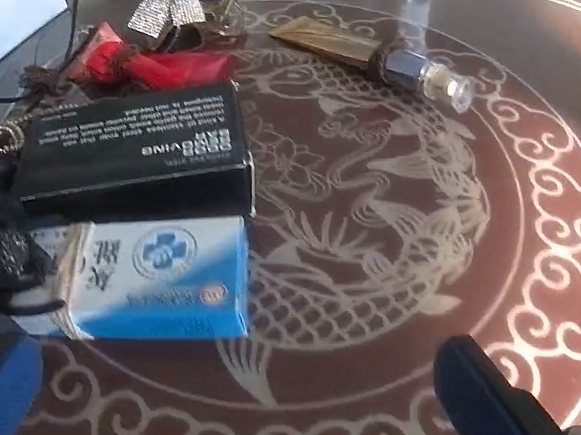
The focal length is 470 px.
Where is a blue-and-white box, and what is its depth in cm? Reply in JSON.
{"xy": [167, 279], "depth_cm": 15.9}
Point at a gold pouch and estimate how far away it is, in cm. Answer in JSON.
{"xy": [338, 41], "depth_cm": 26.5}
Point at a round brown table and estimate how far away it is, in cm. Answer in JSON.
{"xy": [567, 228], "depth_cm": 17.6}
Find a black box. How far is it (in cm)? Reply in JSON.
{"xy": [144, 152], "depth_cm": 18.7}
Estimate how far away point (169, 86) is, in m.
0.234
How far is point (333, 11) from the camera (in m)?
0.312
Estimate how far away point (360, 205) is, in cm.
20.1
